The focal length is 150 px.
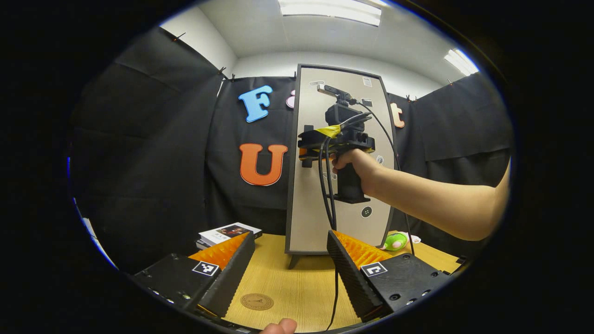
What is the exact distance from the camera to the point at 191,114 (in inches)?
27.10

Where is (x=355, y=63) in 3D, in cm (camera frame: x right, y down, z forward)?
(62.8, -125.4, 109.6)

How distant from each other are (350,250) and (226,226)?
682 mm

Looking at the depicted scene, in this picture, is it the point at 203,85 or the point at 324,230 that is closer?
the point at 324,230

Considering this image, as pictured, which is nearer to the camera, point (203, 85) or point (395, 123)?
point (203, 85)

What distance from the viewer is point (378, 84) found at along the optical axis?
452 mm

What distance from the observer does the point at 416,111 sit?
936mm

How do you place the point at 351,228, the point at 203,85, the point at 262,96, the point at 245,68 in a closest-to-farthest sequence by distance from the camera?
the point at 351,228 → the point at 203,85 → the point at 262,96 → the point at 245,68

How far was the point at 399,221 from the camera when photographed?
0.849 m

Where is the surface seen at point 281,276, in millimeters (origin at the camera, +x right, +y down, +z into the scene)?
(-53, 456, 411)

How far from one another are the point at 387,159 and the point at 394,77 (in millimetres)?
1453

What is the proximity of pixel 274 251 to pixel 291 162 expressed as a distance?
1.705ft

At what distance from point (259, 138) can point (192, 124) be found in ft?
1.482

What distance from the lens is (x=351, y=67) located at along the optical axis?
43.08 inches

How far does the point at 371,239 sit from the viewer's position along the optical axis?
42.6cm

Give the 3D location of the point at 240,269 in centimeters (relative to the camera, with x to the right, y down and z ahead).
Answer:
(-4.6, 9.6, 9.1)

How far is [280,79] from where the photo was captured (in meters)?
0.980

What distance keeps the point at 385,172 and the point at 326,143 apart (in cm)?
12.2

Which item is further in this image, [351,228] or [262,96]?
[262,96]

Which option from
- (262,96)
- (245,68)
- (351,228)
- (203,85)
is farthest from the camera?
(245,68)

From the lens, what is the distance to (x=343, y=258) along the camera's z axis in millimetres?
94

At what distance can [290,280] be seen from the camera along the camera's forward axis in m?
0.386

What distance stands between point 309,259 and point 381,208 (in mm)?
406
